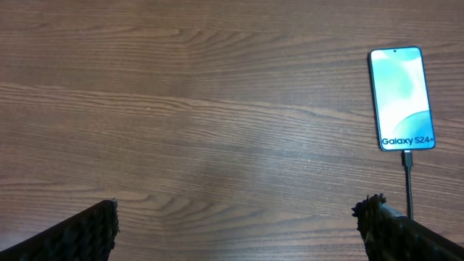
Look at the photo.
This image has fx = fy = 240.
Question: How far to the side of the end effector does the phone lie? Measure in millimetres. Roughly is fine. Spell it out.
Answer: Right two hundred fifty-four millimetres.

